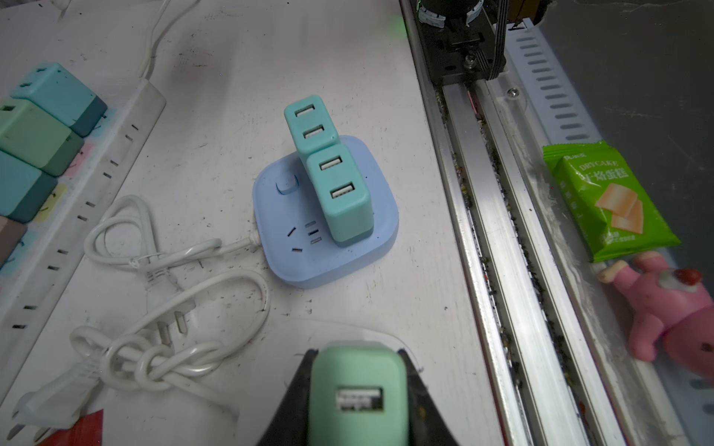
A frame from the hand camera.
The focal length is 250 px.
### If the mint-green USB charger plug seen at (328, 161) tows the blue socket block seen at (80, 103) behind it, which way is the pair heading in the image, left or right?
right

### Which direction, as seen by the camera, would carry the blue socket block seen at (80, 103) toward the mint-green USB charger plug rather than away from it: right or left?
right

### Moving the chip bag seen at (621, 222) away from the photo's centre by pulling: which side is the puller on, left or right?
right

